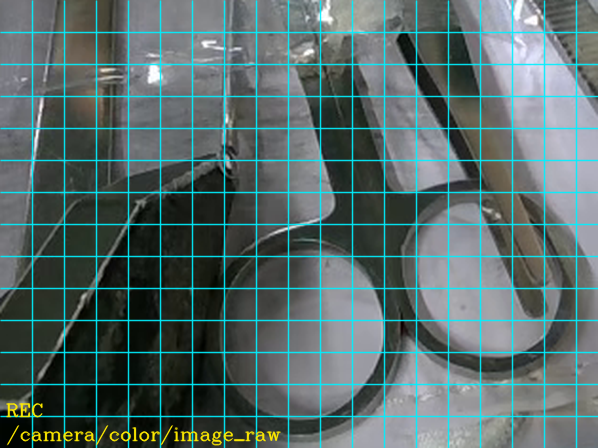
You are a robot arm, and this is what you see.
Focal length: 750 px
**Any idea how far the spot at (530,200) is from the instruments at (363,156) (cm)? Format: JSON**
{"value_cm": 2.4}

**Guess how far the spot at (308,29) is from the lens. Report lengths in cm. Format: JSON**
{"value_cm": 11.9}

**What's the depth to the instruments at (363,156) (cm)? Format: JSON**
{"value_cm": 10.6}

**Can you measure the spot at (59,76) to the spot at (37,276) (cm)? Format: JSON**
{"value_cm": 5.7}

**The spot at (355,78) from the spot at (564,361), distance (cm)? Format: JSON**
{"value_cm": 5.2}

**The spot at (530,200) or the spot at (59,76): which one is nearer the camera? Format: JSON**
{"value": "spot at (530,200)"}

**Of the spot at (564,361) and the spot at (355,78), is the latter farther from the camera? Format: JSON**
{"value": true}

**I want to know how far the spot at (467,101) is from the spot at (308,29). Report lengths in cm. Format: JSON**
{"value_cm": 2.9}

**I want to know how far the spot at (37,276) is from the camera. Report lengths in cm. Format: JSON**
{"value_cm": 7.1}

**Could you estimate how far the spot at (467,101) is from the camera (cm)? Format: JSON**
{"value_cm": 10.7}

